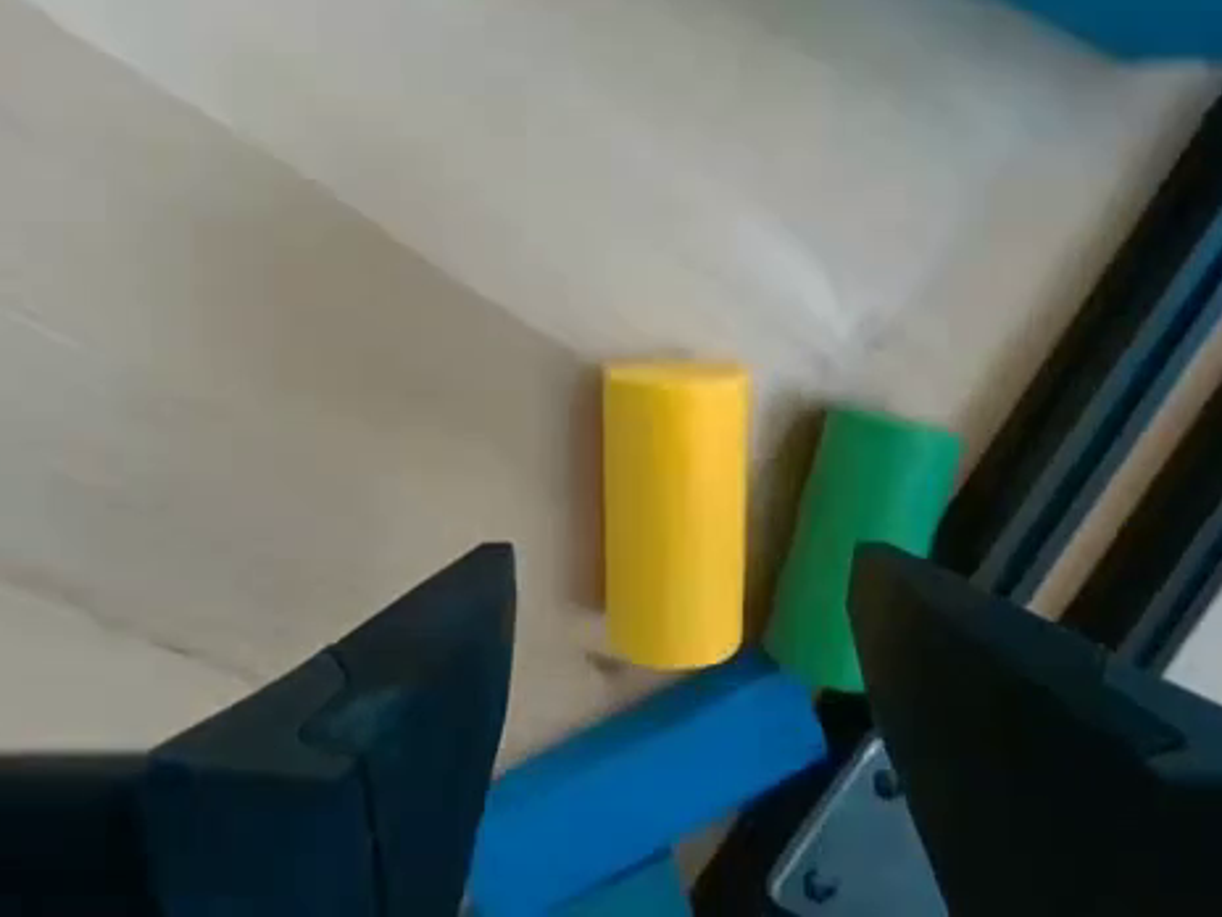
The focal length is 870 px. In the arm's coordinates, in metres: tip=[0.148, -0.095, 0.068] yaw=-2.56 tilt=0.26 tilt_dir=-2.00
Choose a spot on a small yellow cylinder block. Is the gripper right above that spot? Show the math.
Small yellow cylinder block: at (675, 509)
Where the gripper would land: (568, 442)
Gap right in the picture ≈ 0.017 m
Gap up in the picture ≈ -0.009 m
Picture right, in the arm's axes = (cos(yaw), sin(yaw)) = (cos(-2.56), sin(-2.56)) = (-0.836, -0.549)
Picture up, in the arm's axes = (-sin(yaw), cos(yaw)) = (0.549, -0.836)
Move = gap right * picture right + gap up * picture up = 0.017 * (-0.836, -0.549) + (-0.009) * (0.549, -0.836) = (-0.019, -0.002) m
Goal = tip + move = (0.148, -0.095) + (-0.019, -0.002) = (0.129, -0.097) m
Length of the move = sqrt((-0.019)^2 + (-0.002)^2) = 0.019 m
Lined up (within 0.02 m)? 0.019 < 0.02, so yes
